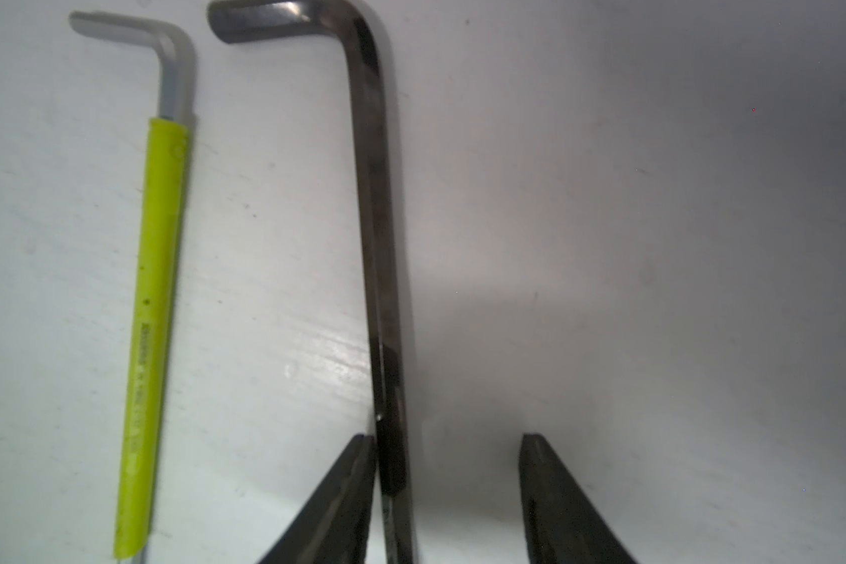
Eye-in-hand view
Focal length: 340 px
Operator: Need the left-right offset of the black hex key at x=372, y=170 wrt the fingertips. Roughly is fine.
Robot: 0.02 m to the left to line up with the black hex key at x=372, y=170.
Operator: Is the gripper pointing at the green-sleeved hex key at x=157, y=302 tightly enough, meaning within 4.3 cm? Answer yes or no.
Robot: No
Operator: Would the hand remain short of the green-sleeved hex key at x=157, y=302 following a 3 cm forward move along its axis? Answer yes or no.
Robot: No
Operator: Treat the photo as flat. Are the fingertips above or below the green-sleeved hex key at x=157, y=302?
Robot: In the photo, the fingertips are below the green-sleeved hex key at x=157, y=302.
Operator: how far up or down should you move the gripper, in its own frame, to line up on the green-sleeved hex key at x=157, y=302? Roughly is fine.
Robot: The TCP, moving up or down in the gripper's own frame to center on the green-sleeved hex key at x=157, y=302, needs to go 0.04 m up.
